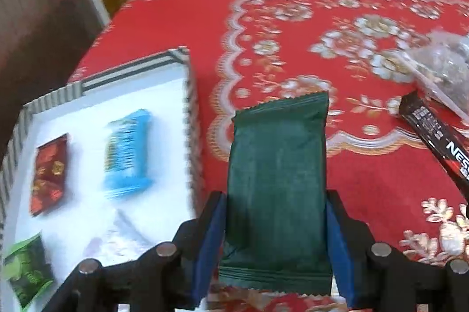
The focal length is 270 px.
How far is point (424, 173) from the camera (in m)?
0.186
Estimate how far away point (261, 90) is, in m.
0.249
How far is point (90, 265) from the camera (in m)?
0.064
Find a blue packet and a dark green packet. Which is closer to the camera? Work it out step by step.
Blue packet: at (127, 145), depth ≈ 19.1 cm
Dark green packet: at (274, 235), depth ≈ 10.8 cm
Depths: 10.8 < 19.1
Closer to the camera: dark green packet
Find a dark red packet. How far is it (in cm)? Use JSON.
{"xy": [51, 159], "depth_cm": 18.9}
